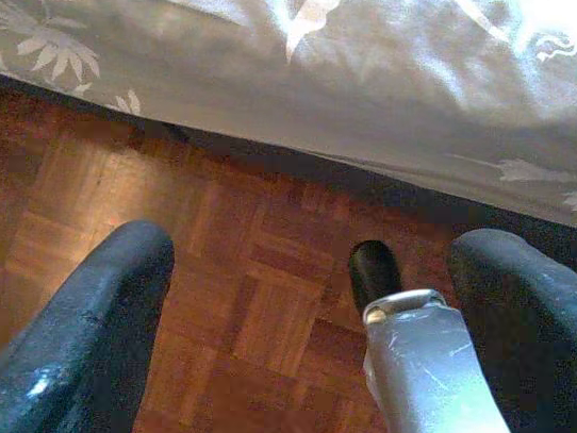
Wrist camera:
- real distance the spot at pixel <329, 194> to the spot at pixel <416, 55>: 43 cm
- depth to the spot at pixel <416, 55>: 26 cm
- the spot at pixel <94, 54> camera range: 37 cm
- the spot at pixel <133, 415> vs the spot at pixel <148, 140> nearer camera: the spot at pixel <133, 415>
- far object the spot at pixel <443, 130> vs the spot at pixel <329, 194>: the spot at pixel <329, 194>
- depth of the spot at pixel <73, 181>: 71 cm
